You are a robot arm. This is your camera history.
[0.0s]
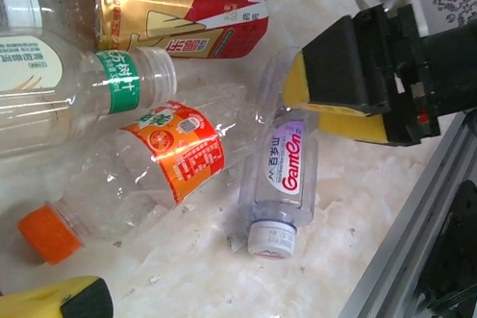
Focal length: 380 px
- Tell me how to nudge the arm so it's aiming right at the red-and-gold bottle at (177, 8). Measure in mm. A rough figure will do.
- 83 millimeters left and 53 millimeters up
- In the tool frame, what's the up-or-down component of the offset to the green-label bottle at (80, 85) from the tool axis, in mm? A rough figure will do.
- 18 millimeters up
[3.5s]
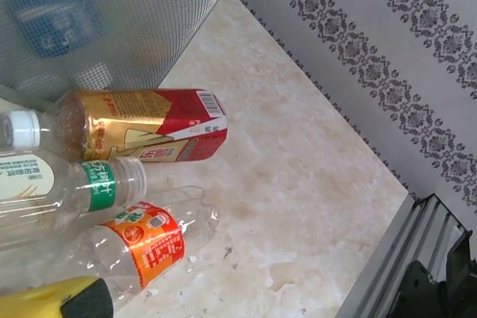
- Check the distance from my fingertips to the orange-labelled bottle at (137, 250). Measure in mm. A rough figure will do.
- about 205 millimeters
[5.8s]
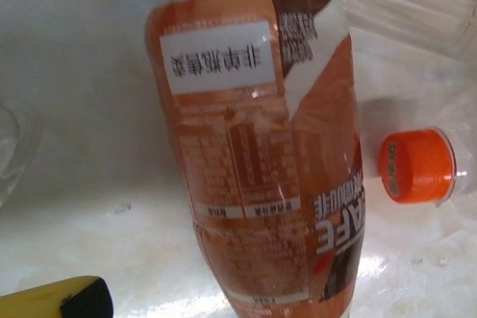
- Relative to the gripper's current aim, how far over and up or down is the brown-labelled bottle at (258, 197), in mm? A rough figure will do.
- 10 millimeters left and 21 millimeters up
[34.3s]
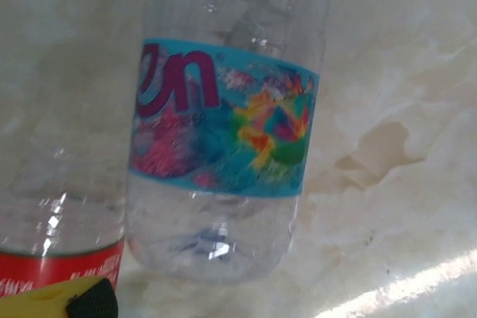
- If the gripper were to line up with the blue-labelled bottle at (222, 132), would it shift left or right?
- left
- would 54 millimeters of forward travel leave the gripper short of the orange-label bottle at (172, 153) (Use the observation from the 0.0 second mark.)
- yes
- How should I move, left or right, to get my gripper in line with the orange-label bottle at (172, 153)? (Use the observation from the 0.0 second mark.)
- left
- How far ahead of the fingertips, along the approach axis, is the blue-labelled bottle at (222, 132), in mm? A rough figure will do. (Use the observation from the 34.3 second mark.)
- about 44 millimeters
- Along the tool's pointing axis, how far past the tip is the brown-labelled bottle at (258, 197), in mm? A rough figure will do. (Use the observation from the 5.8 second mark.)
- about 13 millimeters
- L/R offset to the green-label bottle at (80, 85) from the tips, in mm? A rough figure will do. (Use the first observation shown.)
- 120 millimeters left
